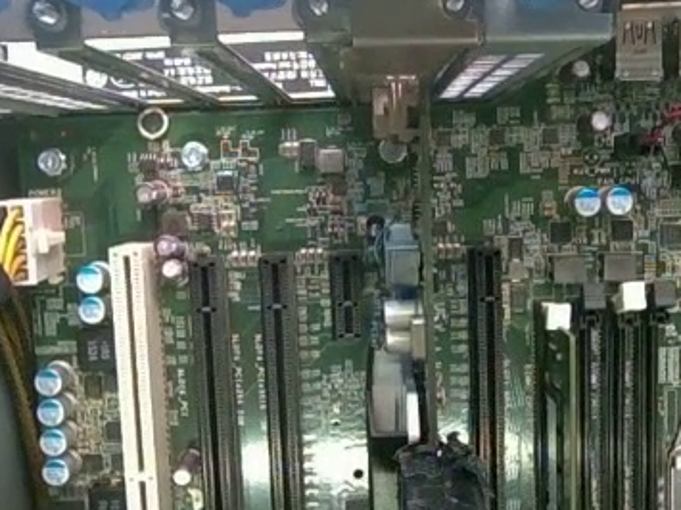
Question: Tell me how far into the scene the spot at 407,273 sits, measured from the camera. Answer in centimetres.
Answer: Depth: 16.7 centimetres.

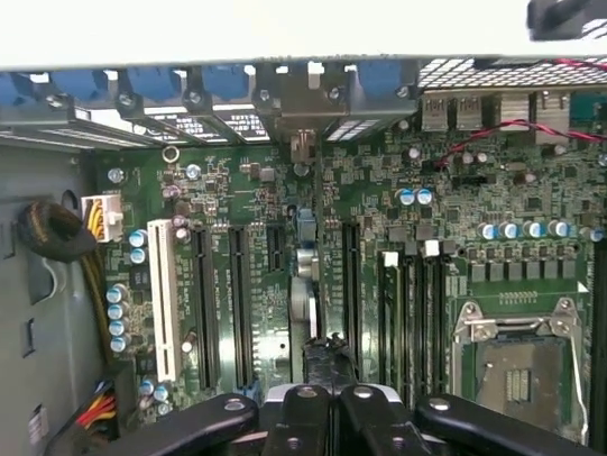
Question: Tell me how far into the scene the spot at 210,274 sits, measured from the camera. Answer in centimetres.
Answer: Depth: 24.3 centimetres.

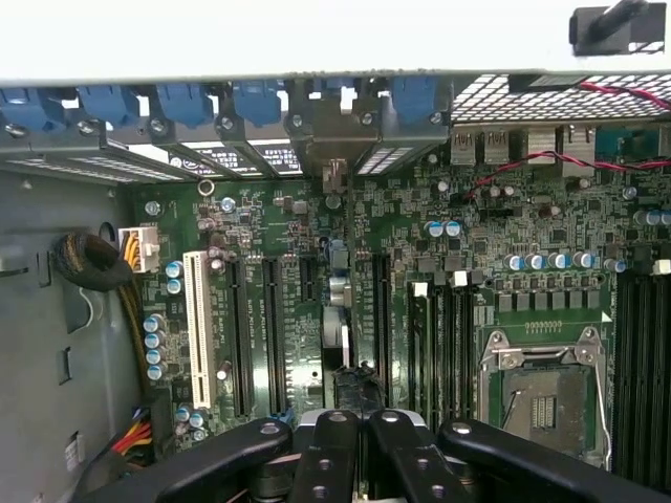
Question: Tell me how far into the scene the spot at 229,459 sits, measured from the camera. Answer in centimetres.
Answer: Depth: 8.7 centimetres.

